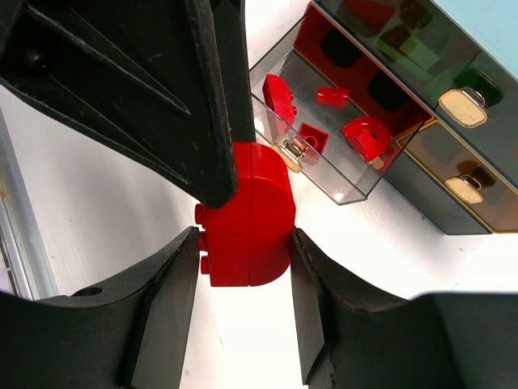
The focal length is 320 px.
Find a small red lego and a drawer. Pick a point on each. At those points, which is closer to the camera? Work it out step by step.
Small red lego: pixel (245, 239), depth ≈ 13.9 cm
Drawer: pixel (463, 173), depth ≈ 33.6 cm
Depths: 13.9 < 33.6
Answer: small red lego
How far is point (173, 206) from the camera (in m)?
0.401
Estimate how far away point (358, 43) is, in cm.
29.7
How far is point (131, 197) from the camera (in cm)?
39.5
